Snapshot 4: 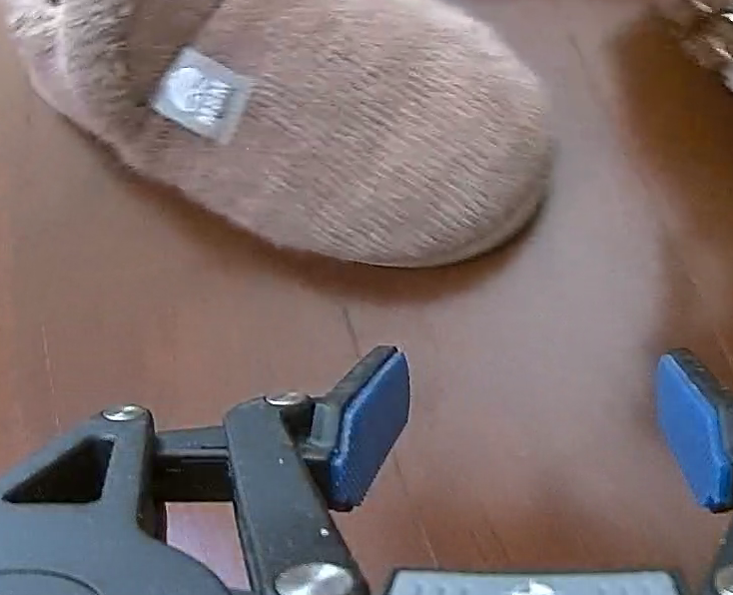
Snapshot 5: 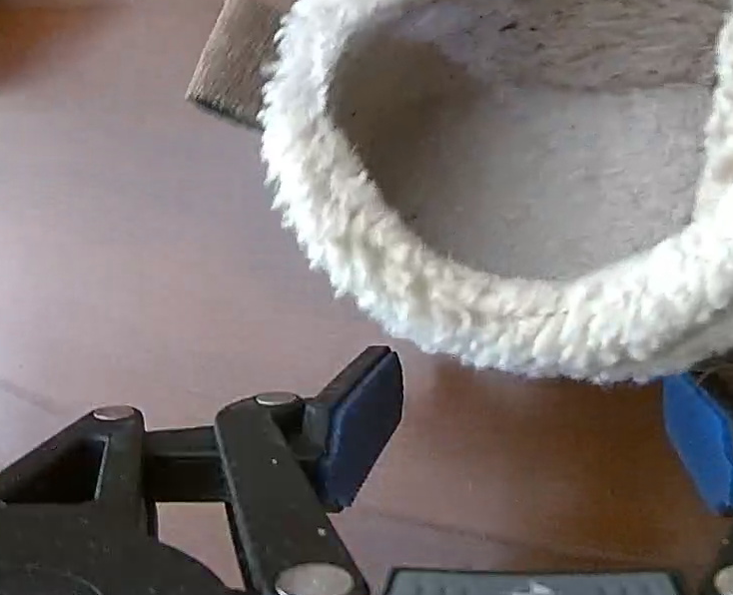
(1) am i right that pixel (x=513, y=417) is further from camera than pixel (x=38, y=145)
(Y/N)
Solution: N.
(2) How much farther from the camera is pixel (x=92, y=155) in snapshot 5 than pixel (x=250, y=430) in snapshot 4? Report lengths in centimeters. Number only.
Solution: 14.4
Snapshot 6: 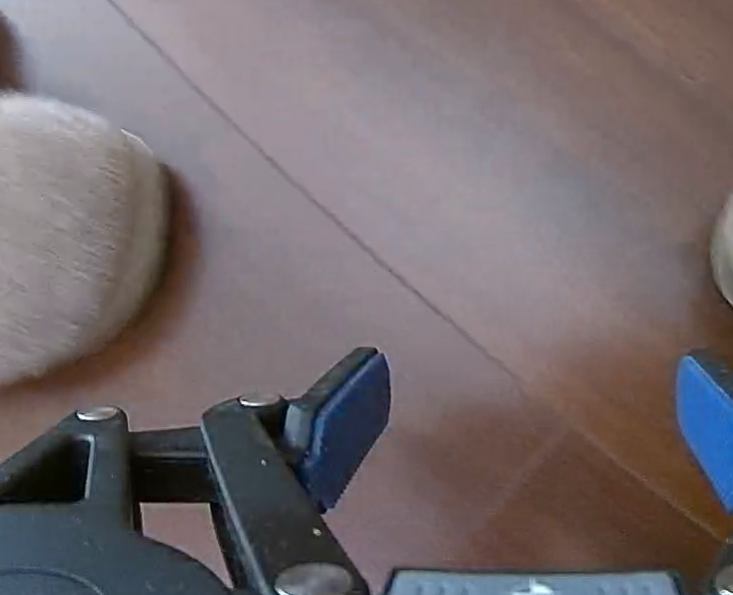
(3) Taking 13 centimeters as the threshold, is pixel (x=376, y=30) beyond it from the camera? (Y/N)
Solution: Y.
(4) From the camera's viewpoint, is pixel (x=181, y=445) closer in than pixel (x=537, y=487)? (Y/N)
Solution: Y.
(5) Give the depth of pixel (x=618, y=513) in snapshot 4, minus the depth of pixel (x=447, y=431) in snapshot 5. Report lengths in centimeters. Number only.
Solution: 6.9
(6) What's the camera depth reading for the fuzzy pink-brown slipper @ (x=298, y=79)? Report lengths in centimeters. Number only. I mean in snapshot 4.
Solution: 25.8
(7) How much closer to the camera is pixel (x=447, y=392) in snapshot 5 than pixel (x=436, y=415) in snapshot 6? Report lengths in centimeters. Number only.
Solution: 8.0
